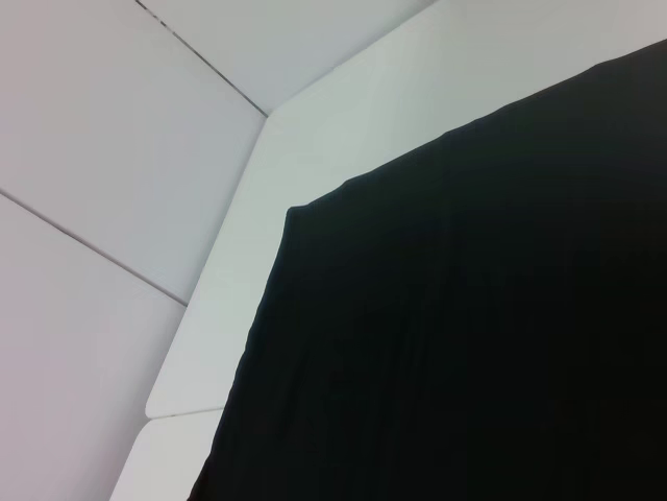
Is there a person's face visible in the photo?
No, there is no face visible.
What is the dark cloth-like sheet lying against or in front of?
It is in front of a pale, smooth panel.
What depth would a depth sensor at the camera report for the spot at pixel (235,329)? A rough figure will do.
79cm
Is the spot at pixel (266,414) located more distant from the camera compared to the spot at (469,334)?
yes
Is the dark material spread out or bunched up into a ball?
It is spread out.
